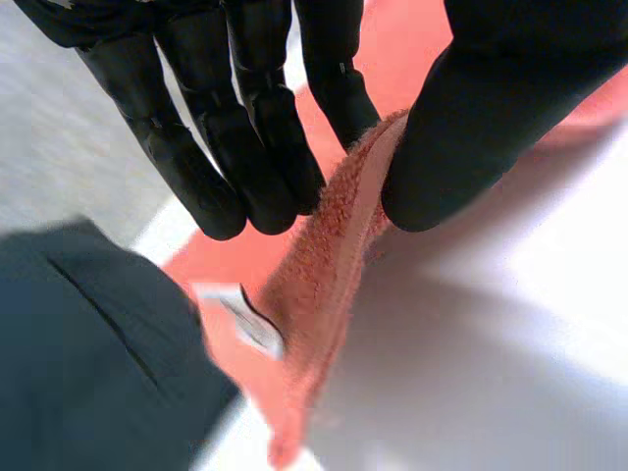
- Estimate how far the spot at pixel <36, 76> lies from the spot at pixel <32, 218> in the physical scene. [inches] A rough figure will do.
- About 8 in.
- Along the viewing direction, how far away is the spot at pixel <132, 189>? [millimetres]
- 629 mm from the camera.
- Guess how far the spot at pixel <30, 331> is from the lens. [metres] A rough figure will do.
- It's roughly 0.23 m from the lens.
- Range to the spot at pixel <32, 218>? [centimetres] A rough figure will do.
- About 56 cm from the camera.
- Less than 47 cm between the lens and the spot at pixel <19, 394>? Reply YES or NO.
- YES
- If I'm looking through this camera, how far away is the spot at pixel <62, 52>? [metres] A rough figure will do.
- It's roughly 0.55 m from the lens.
